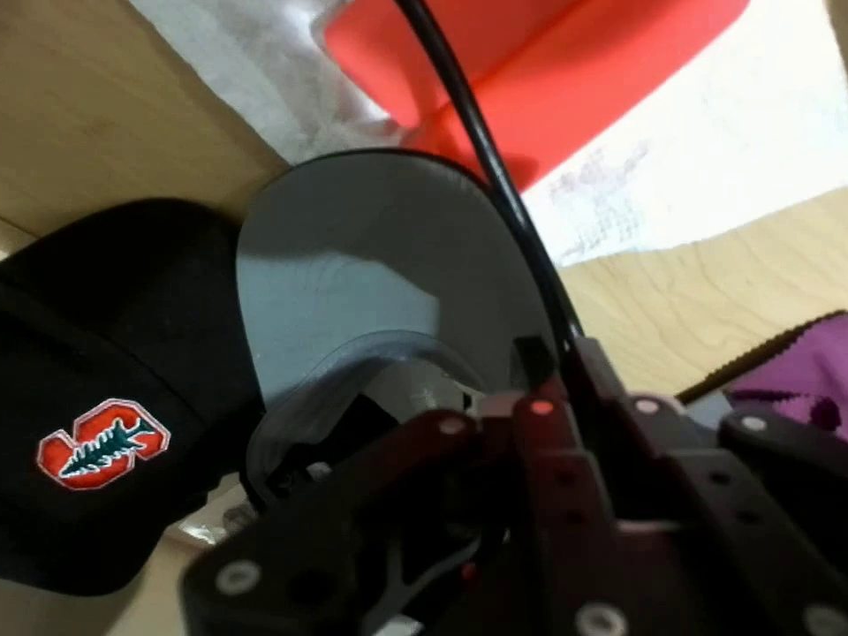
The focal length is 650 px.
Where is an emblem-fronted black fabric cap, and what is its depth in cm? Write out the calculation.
Location: (69, 405)
Endpoints: (68, 226), (68, 593)
Size in the image = 593 - 226 = 367 px
Physical size ≈ 16.7 cm
Depth = focal length × physical size / size in the image = 650 × 16.7 / 367 = 29.6 cm
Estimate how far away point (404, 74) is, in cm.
20.2
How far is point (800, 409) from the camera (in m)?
0.314
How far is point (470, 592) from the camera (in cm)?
8.6
